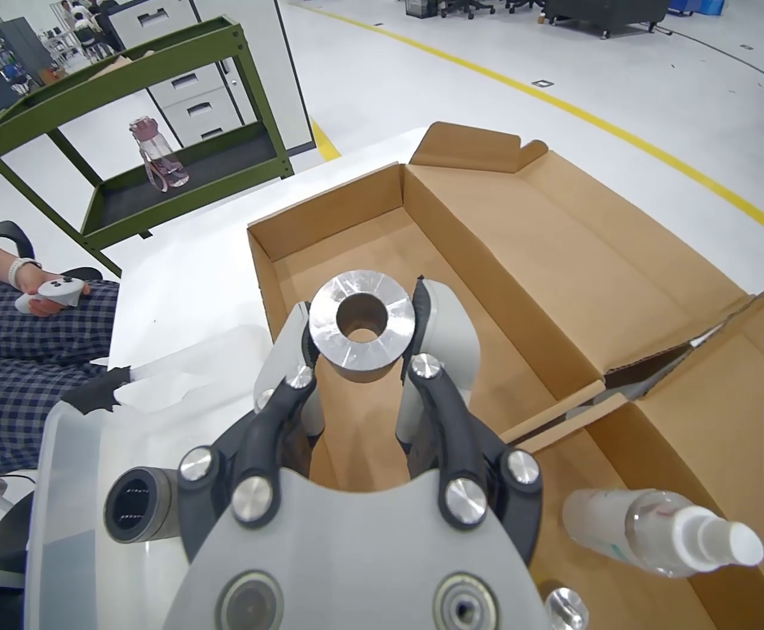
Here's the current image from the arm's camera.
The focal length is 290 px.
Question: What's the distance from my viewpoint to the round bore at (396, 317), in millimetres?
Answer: ~108 millimetres

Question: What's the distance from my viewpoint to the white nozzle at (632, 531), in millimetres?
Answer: ~121 millimetres

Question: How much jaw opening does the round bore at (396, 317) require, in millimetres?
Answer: ~40 millimetres

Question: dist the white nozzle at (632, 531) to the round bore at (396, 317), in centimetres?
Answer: ~15.8 centimetres

